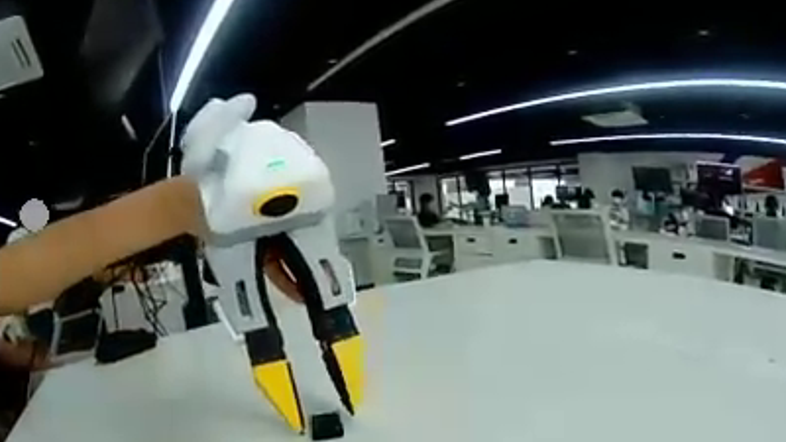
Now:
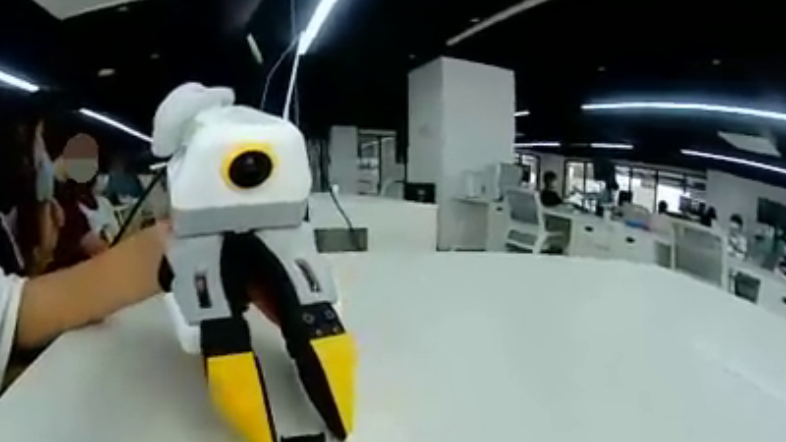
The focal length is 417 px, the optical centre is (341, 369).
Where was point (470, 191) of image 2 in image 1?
[350, 229]
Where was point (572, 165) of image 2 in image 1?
[445, 182]
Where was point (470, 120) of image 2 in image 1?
[339, 160]
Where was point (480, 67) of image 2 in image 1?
[342, 106]
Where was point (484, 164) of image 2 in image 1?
[359, 199]
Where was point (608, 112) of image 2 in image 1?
[472, 123]
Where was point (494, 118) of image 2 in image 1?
[362, 153]
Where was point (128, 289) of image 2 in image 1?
moved
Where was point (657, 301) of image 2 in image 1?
[547, 294]
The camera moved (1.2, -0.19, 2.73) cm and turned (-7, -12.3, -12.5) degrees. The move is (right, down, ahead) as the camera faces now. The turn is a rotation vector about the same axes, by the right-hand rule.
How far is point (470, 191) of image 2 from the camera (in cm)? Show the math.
In image 1: (350, 229)
Lens distortion: too large to triangulate
Estimated depth ≈ 437.0 cm
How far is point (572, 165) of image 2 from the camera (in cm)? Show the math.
In image 1: (445, 182)
Lens distortion: too large to triangulate
Estimated depth ≈ 483.4 cm
